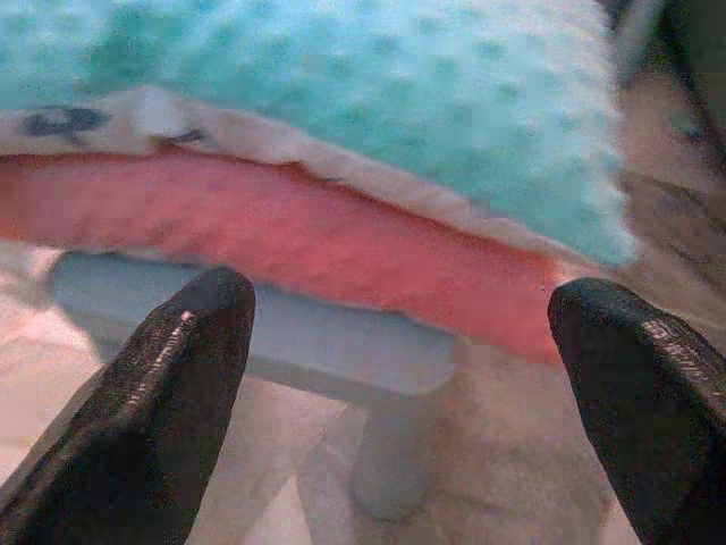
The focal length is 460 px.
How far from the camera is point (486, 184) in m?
0.191

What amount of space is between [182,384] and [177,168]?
21.4 cm

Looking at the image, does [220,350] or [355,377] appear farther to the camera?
[355,377]

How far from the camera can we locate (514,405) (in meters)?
0.611

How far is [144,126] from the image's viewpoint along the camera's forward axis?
0.239m

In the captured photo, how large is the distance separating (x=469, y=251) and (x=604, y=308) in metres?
0.161

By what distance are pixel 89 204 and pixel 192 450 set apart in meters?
0.250

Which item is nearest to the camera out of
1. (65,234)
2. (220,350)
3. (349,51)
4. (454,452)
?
(220,350)

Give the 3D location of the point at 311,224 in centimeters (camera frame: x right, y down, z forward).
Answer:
(-2.9, -2.4, 25.0)

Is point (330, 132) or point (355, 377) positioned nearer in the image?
point (330, 132)

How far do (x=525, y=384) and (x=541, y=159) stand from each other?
515 mm

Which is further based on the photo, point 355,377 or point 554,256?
point 355,377

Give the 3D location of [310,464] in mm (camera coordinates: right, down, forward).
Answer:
(-66, 236, 548)

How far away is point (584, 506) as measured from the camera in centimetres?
54.0

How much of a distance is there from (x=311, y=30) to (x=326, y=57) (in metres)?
0.012

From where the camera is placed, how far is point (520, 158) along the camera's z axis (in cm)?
18.3

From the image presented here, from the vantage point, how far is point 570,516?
1.749 ft

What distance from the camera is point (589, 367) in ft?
0.288

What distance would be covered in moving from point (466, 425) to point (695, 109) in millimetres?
879

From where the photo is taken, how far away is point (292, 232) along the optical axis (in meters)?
0.254

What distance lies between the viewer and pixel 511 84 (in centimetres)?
18.0

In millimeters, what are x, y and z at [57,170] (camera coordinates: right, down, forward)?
(-178, -56, 264)

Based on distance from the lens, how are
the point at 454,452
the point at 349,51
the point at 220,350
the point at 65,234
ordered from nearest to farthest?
the point at 220,350
the point at 349,51
the point at 65,234
the point at 454,452
